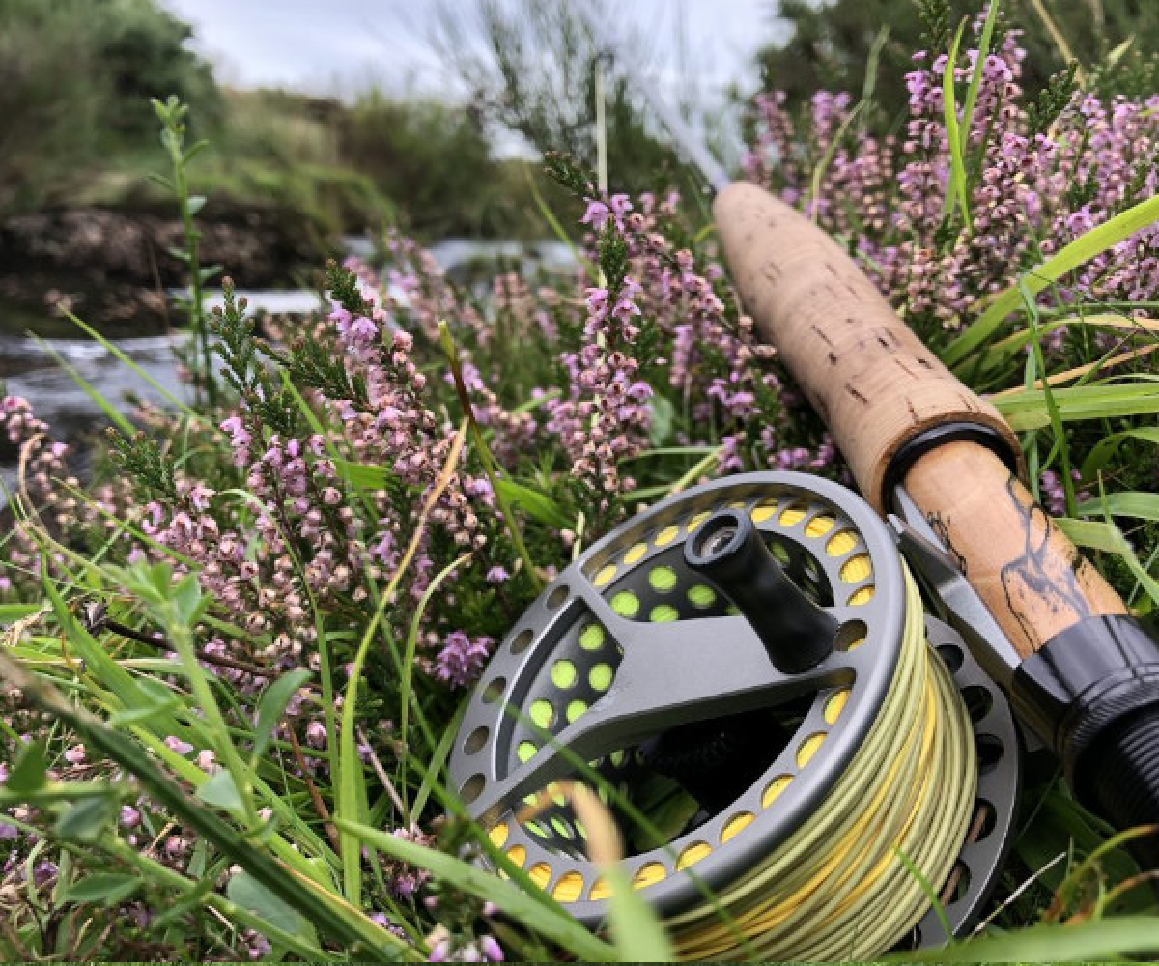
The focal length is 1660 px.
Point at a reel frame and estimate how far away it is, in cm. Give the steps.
Pixel: (702, 681)
Edge pixels: (451, 758), (953, 630)
Size in the image = √((953 - 451)² + (758 - 630)²) = 518 px
True size ≈ 9.5 cm
Depth = focal length · true size / size in the image = 1660 · 9.5 / 518 = 30.4 cm
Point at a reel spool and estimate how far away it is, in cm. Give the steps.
Pixel: (748, 729)
Edge pixels: (497, 652), (1011, 814)
Size in the image = √((1011 - 497)² + (814 - 652)²) = 539 px
True size ≈ 9.5 cm
Depth = focal length · true size / size in the image = 1660 · 9.5 / 539 = 29.3 cm
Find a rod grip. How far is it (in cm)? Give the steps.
Pixel: (841, 337)
Edge pixels: (721, 194), (1015, 456)
Size in the image = √((1015 - 721)² + (456 - 194)²) = 394 px
True size ≈ 8.7 cm
Depth = focal length · true size / size in the image = 1660 · 8.7 / 394 = 36.7 cm
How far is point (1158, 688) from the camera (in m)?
0.270
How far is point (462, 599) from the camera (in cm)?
36.5
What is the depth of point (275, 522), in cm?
34.9
